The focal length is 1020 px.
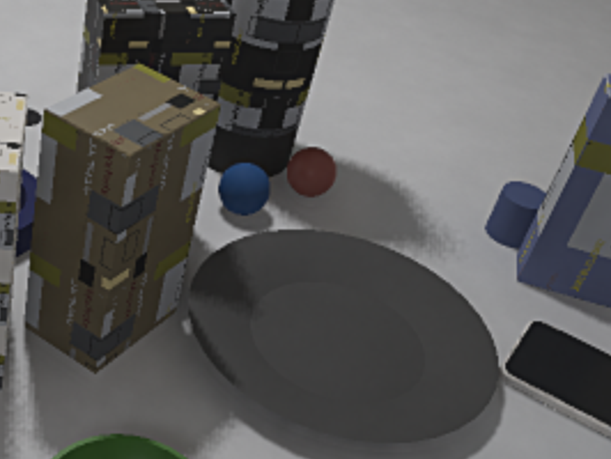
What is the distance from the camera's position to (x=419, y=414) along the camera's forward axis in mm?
645

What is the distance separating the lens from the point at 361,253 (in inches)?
30.24

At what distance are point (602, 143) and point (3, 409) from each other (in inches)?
17.39

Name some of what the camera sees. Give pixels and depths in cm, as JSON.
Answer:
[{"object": "box", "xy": [115, 212], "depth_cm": 55.0}]

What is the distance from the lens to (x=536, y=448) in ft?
2.180

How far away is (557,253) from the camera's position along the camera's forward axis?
0.794m

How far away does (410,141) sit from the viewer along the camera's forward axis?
955 mm

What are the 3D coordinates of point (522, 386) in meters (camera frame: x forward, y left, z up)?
(0.703, -0.143, -0.106)

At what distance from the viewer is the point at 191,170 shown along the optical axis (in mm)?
602

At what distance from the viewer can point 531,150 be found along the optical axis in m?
0.994

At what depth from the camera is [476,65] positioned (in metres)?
1.121

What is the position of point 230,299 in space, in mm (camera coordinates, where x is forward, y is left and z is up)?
(694, 51, -48)
